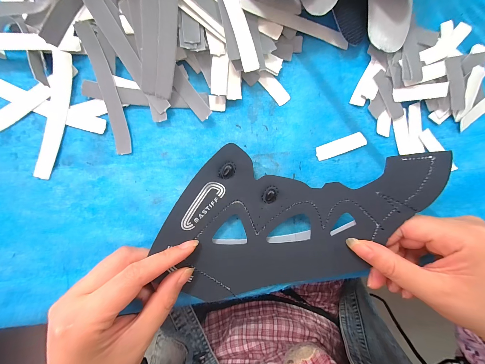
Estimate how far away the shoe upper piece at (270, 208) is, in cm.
16.0
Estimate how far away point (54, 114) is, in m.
0.167
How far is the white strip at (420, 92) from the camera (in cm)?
18.2
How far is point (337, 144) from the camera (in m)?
0.186
